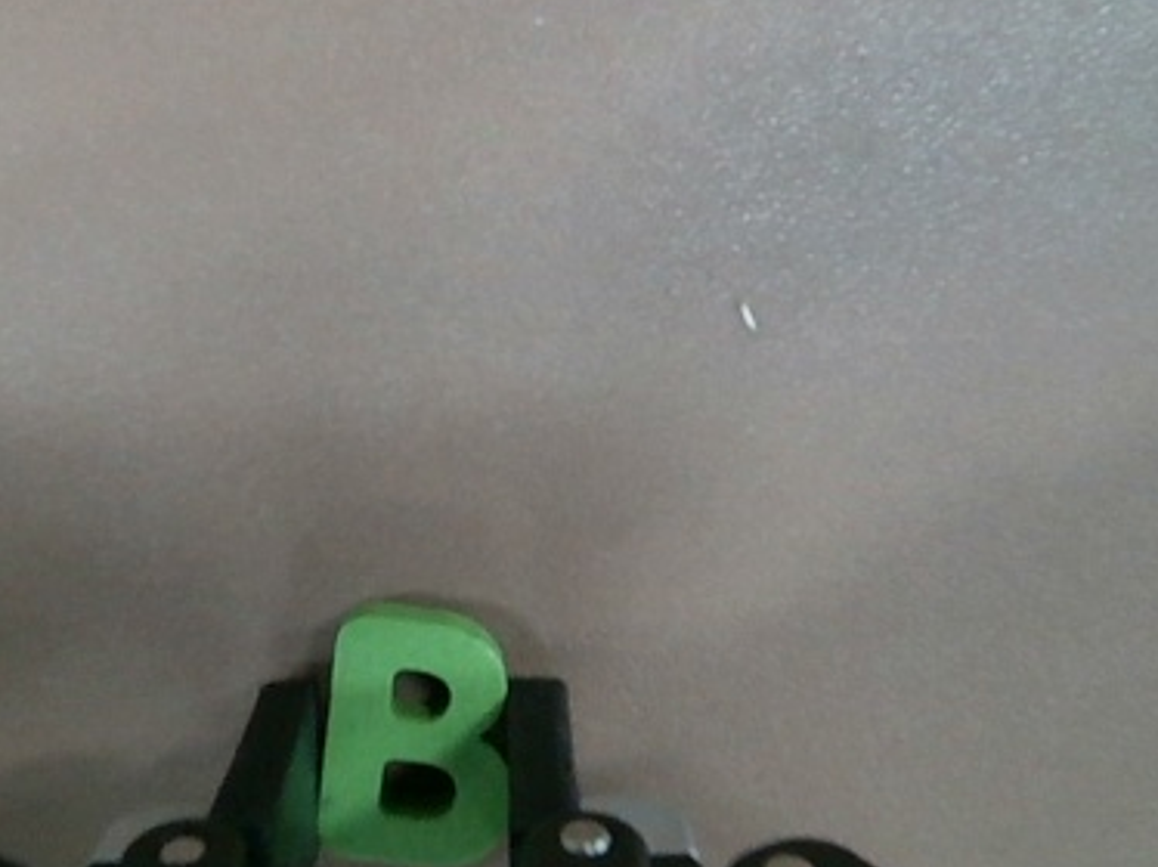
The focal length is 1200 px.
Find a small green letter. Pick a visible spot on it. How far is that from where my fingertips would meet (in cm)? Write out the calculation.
Where the fingertips would meet: pixel (411, 744), depth ≈ 16.4 cm
Small green letter: pixel (416, 791), depth ≈ 15.7 cm
Forward = object depth - fingertip depth = 15.7 - 16.4 = -0.7 cm
Right of the fingertips ≈ 0.1 cm
Down from the fingertips ≈ 0.4 cm
Distance = √(forward² + right² + down²) = √((-0.7)² + 0.1² + 0.4²) = 0.8 cm
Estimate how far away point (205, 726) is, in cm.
16.0
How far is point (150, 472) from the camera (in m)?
0.161
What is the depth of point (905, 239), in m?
0.158
